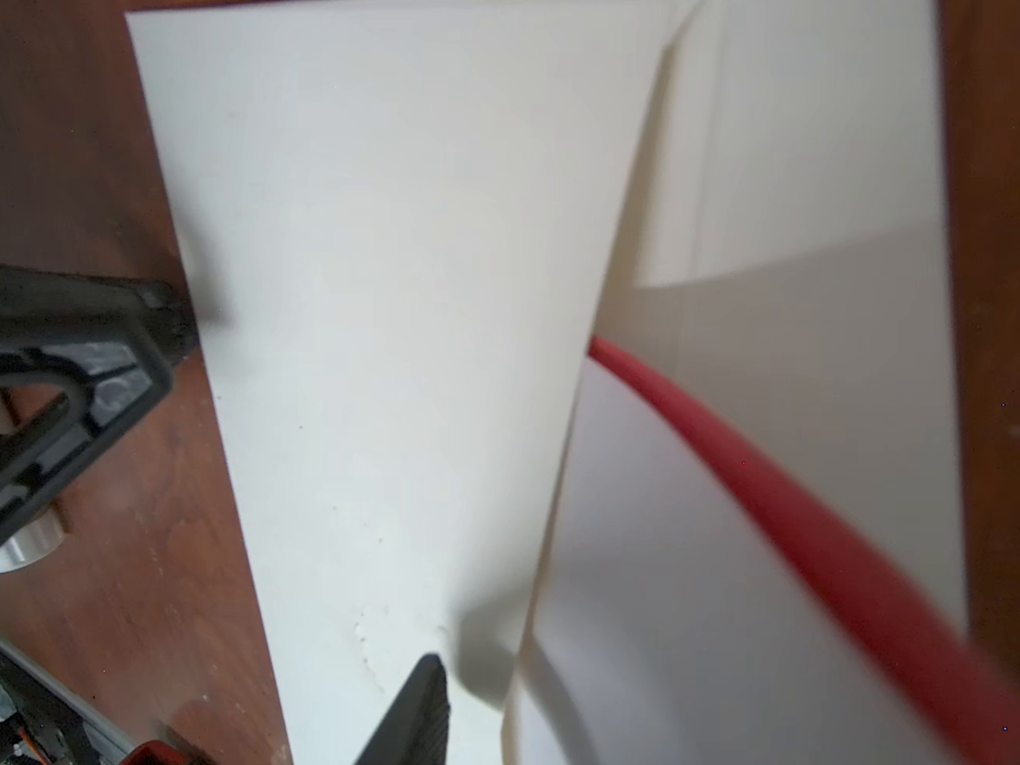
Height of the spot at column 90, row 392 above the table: 0.029m
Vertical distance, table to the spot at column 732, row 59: 0.000m
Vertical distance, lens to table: 0.070m
